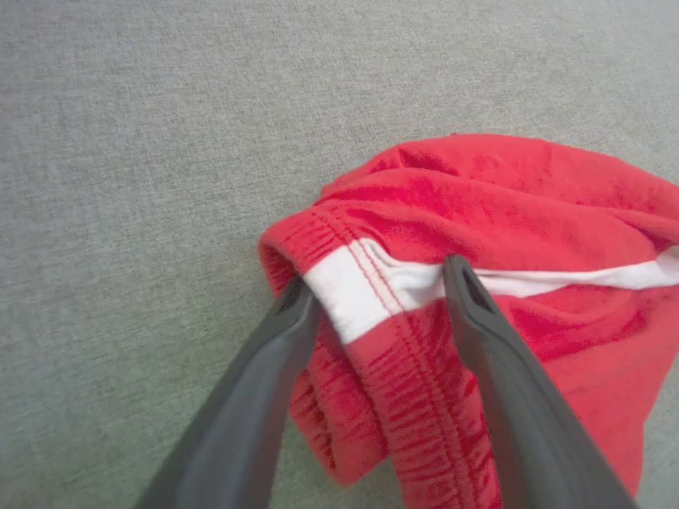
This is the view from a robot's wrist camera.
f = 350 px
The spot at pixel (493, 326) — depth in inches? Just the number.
3.3
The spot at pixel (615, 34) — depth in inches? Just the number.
10.8
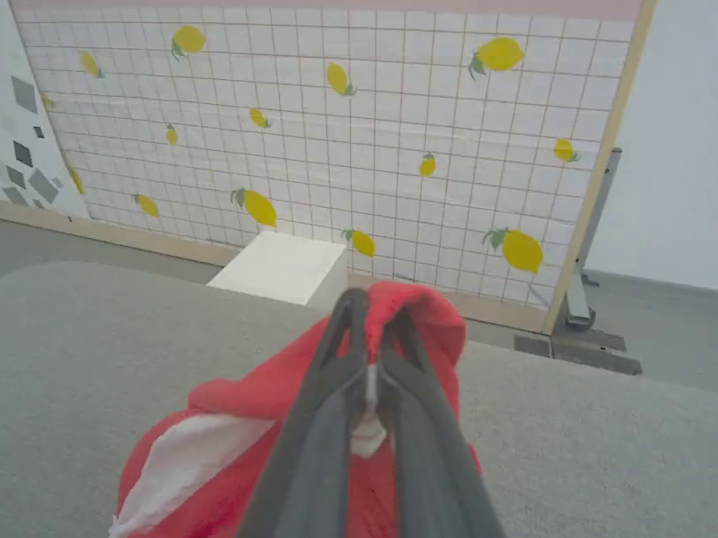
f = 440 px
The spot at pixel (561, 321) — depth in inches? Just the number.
37.8
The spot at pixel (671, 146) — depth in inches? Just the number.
33.4
